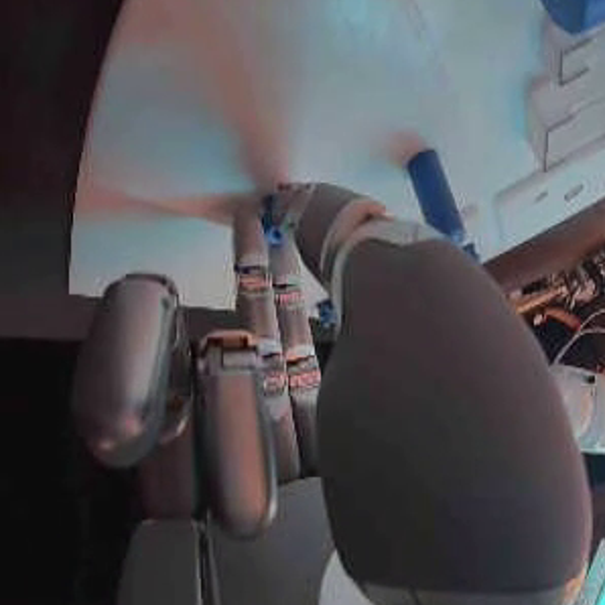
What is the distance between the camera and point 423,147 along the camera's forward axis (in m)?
0.121

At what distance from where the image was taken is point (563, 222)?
241 mm

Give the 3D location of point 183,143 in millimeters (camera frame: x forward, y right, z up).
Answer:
(95, -47, 49)

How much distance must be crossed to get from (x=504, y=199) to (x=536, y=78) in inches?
3.92

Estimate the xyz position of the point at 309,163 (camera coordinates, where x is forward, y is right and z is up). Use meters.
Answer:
(0.119, 0.002, 0.051)

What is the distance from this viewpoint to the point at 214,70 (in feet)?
0.247

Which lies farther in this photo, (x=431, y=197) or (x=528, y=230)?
(x=528, y=230)

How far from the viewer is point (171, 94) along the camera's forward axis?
0.078 m

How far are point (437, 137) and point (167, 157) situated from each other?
0.404 feet

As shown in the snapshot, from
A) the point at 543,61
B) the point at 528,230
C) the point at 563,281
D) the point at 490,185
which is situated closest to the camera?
the point at 543,61

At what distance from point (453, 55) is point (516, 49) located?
0.107ft

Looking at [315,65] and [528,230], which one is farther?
[528,230]

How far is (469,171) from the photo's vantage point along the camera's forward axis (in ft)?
0.463

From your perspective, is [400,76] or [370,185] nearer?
[400,76]

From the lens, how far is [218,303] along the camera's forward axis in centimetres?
23.1

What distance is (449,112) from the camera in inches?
4.06

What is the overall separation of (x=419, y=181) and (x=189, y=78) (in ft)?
0.325

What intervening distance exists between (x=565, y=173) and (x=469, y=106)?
133 millimetres

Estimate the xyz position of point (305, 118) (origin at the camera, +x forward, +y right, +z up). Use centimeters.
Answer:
(9.9, 0.0, 5.8)

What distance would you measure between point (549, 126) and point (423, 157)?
70 millimetres

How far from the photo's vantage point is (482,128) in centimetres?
11.2

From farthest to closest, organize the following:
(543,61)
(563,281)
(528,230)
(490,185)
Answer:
(563,281)
(528,230)
(490,185)
(543,61)

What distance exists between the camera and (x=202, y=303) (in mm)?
223
